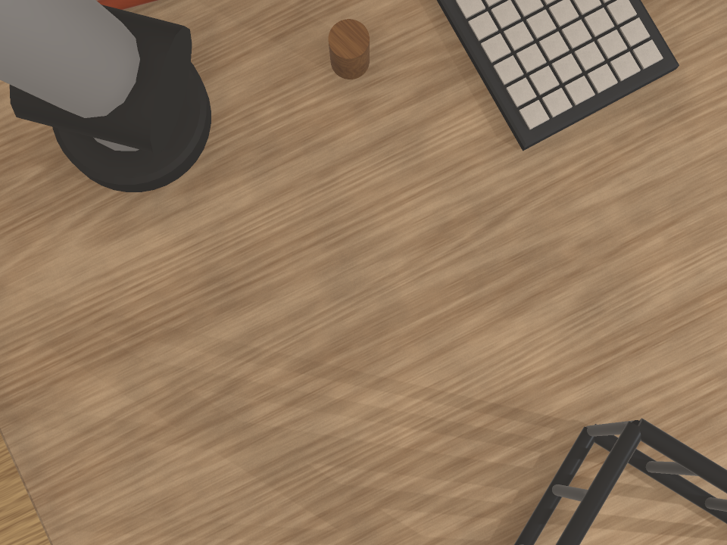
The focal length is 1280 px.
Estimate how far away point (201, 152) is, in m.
0.94
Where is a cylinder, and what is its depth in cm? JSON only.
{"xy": [349, 48], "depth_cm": 90.1}
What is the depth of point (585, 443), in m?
0.90
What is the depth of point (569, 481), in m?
0.90
